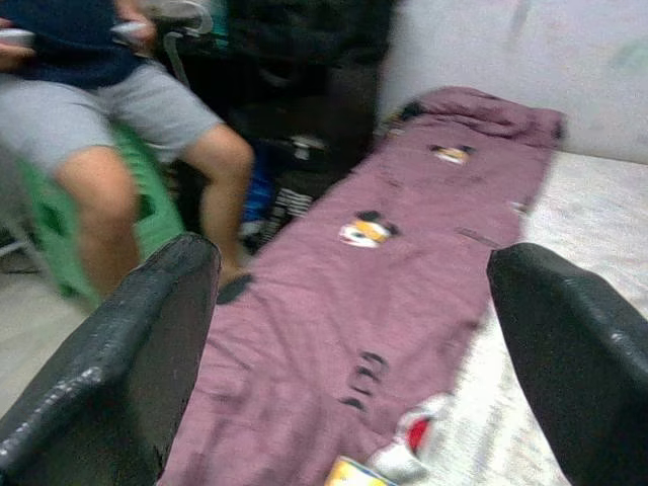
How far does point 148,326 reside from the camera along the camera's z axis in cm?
6.2

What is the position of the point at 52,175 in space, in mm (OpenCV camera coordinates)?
(-538, -128, 815)

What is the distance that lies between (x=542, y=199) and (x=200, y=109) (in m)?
0.84

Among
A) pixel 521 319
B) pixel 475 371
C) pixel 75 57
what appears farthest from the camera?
pixel 75 57

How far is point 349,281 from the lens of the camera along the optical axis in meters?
0.69

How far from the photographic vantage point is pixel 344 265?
730 mm

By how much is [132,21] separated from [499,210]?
0.94 meters

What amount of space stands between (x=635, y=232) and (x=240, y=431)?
84.4cm

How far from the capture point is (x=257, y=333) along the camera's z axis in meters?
0.60

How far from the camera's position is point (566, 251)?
778 mm

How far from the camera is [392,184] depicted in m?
0.98

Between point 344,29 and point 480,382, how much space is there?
859 millimetres

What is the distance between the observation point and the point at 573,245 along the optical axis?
793 mm

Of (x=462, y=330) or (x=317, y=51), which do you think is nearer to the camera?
(x=462, y=330)

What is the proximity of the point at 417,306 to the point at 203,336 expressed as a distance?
0.58 metres

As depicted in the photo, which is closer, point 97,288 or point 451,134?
point 97,288

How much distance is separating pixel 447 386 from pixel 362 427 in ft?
0.41

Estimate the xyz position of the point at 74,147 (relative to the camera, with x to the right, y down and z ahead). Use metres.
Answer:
(-0.490, -0.183, 0.809)

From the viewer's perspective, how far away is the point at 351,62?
1.06 metres

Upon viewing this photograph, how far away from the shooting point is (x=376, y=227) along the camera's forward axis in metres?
0.84

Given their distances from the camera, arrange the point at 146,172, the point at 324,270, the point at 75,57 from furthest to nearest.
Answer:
1. the point at 146,172
2. the point at 75,57
3. the point at 324,270

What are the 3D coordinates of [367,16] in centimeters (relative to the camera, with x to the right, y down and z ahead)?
(10.9, -55.1, 101.0)
